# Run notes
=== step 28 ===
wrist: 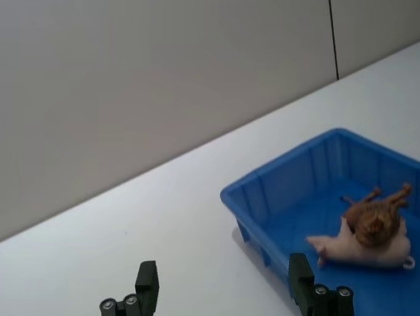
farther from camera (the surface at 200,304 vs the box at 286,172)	the box at 286,172
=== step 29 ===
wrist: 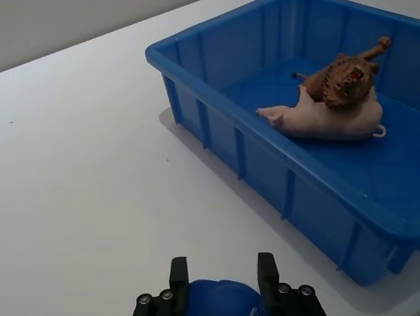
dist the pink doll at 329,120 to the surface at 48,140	24.5 cm
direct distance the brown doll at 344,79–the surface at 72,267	21.9 cm
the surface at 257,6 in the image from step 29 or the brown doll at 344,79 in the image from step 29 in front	the brown doll at 344,79 in the image from step 29
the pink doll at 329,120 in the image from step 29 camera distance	24.3 cm
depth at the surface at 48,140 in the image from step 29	30.1 cm
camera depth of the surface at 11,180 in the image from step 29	26.6 cm
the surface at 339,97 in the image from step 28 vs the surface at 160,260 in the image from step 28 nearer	the surface at 160,260 in the image from step 28
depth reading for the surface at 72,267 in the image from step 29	20.9 cm
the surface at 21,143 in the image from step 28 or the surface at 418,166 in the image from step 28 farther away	the surface at 21,143 in the image from step 28
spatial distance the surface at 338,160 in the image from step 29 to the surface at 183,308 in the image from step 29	15.9 cm
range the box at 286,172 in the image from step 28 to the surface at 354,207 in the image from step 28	8.5 cm
